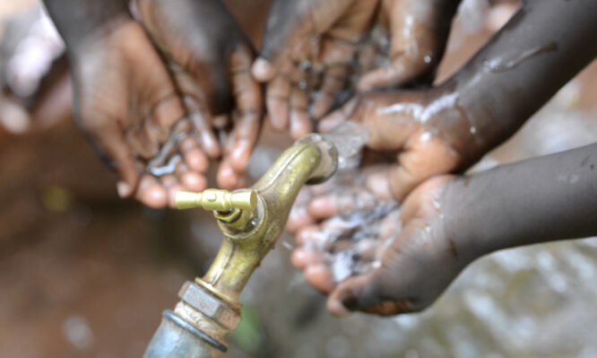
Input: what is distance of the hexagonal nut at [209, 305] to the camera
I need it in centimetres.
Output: 38cm.
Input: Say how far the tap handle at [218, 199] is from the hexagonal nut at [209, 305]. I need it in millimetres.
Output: 60mm.
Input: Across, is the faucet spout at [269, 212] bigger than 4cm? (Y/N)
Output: N.
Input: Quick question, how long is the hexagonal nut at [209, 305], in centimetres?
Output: 3cm.
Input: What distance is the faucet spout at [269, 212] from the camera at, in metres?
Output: 0.40m.
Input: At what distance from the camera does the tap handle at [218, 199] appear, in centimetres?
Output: 36cm.
